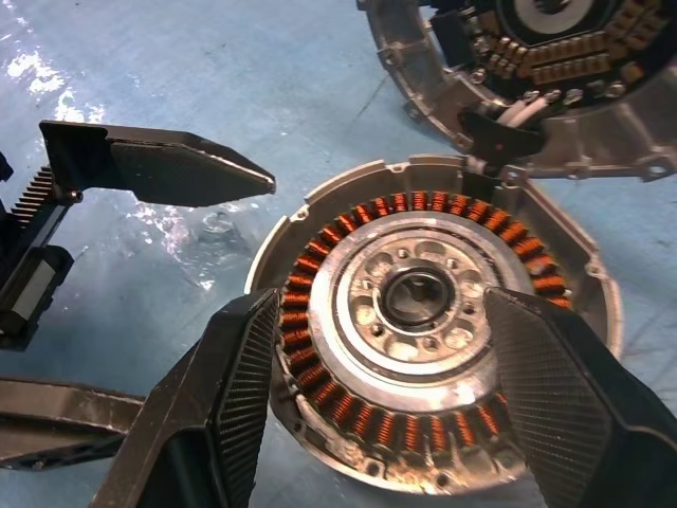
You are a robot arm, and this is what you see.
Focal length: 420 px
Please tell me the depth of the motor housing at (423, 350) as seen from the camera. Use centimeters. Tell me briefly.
Close to 10.6 centimetres.
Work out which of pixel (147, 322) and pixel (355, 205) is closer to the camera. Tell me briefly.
pixel (355, 205)
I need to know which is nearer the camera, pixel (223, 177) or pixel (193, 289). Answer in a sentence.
It looks like pixel (223, 177) is nearer.
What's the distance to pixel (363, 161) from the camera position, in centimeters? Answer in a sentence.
Pixel (363, 161) sits about 18.3 centimetres away.
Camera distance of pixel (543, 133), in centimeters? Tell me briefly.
About 10.8 centimetres from the camera.
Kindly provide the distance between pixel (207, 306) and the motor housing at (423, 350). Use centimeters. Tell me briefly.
Around 8.9 centimetres.
